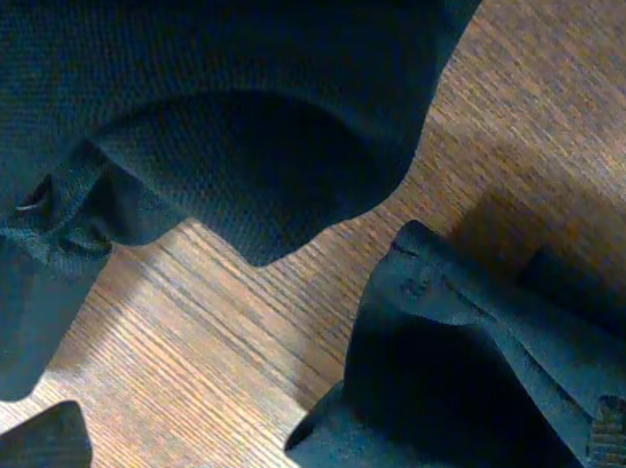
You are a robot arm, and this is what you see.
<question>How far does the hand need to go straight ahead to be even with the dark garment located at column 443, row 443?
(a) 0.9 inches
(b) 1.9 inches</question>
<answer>a</answer>
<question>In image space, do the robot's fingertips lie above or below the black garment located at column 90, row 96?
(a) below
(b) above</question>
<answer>a</answer>
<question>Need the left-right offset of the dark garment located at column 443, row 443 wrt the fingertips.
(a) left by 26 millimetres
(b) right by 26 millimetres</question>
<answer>b</answer>
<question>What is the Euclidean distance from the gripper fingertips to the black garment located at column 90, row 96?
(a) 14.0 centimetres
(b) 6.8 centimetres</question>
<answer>b</answer>
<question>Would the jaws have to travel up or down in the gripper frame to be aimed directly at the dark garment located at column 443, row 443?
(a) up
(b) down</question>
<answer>b</answer>
